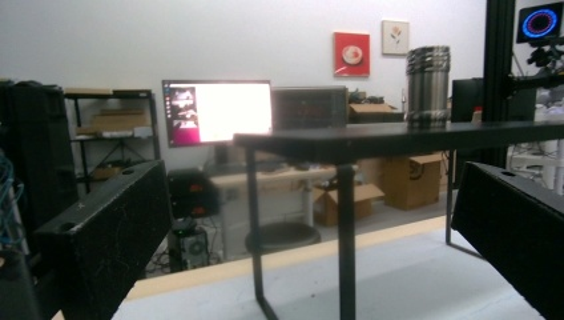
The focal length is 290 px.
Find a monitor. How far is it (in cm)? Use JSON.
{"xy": [214, 110], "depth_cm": 162.9}
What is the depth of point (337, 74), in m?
3.33
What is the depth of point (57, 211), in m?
1.85
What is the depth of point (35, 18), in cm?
240.9
